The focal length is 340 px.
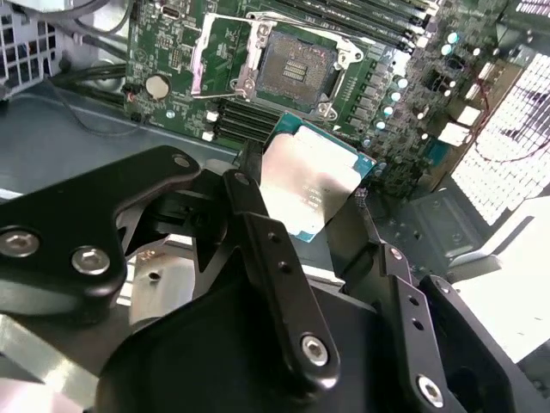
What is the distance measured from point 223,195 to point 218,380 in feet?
0.193

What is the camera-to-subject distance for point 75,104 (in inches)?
12.50

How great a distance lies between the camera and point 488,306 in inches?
9.61

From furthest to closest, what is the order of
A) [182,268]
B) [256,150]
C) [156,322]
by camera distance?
[182,268] > [256,150] > [156,322]

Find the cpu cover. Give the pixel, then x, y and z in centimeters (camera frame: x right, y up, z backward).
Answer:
(219, 52), at (-4.7, 13.0, -29.0)

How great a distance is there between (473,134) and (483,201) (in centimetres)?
6.7

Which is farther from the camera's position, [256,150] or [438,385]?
[256,150]

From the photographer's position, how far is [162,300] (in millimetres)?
398

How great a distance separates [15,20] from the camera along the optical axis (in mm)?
240

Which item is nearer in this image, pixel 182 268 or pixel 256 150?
pixel 256 150

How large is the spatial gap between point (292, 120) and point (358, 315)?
0.263 ft

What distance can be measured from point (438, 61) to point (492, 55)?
0.041 meters

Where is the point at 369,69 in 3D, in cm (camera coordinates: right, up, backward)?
(8.3, 11.8, -29.4)

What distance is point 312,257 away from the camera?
249 millimetres

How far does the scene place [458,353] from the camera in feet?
0.312

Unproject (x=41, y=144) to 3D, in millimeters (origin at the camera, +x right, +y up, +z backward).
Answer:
(-178, 46, -258)

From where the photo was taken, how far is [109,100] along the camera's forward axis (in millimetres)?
331

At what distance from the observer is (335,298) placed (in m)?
0.089
